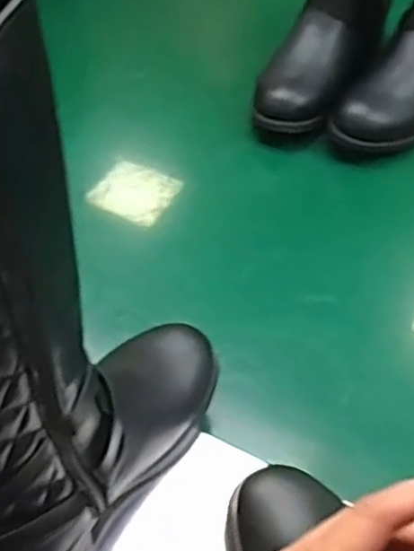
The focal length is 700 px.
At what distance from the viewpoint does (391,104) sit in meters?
0.729

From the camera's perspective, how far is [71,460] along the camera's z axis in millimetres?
366

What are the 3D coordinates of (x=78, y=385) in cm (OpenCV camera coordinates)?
(-6.6, 5.7, 35.1)

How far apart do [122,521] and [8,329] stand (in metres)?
0.252

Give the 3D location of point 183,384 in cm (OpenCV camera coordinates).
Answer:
(-1.6, 7.5, 47.4)

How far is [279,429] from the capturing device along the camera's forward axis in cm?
54.6

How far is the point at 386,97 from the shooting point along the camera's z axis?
72.8 centimetres

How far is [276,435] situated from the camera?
1.786 ft

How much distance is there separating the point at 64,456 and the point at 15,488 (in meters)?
0.034

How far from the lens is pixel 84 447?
1.234 ft

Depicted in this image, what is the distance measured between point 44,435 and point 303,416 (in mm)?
264

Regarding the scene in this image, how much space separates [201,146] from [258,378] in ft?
4.279

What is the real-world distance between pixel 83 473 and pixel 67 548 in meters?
0.057

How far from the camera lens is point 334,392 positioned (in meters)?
0.556

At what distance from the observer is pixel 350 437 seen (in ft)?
1.785

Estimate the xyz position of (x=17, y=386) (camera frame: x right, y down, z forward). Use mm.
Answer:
(-83, 49, 297)

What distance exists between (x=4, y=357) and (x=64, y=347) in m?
0.049

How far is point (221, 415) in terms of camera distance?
54.4cm
